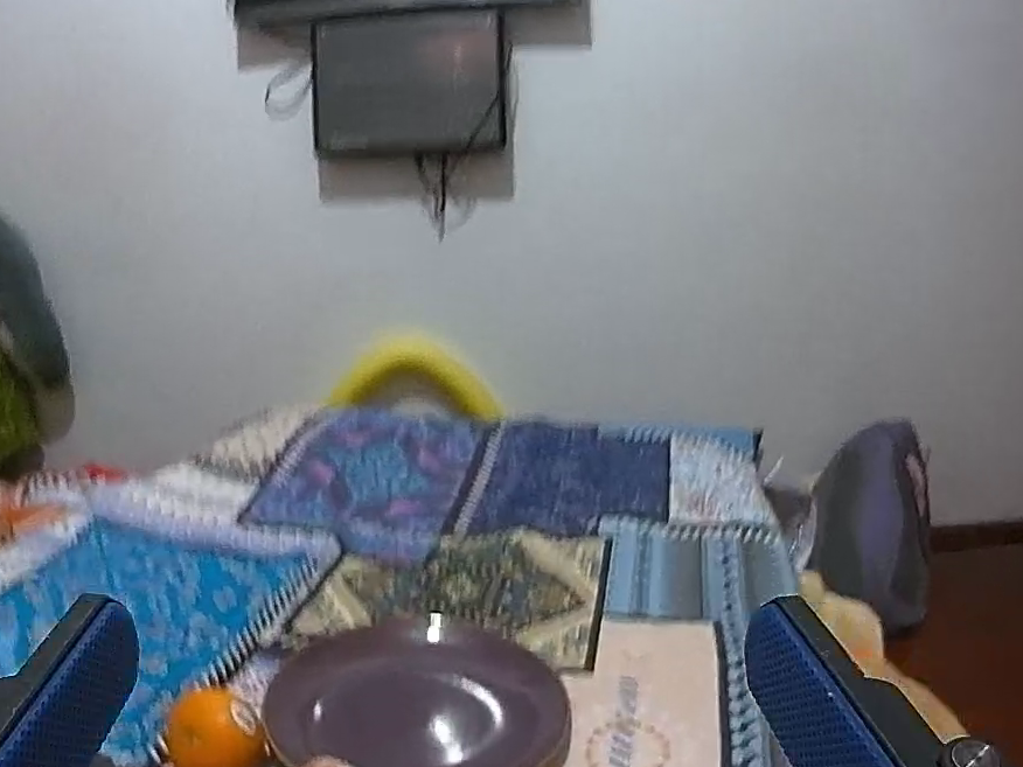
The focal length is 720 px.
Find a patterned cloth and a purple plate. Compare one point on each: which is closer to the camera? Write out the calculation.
Patterned cloth: at (535, 587), depth ~ 58.8 cm
Purple plate: at (432, 703), depth ~ 45.0 cm
Compare the depths: 45.0 < 58.8
Closer to the camera: purple plate
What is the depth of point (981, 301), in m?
1.364
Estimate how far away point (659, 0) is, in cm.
127.8
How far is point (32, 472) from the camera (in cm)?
174.6
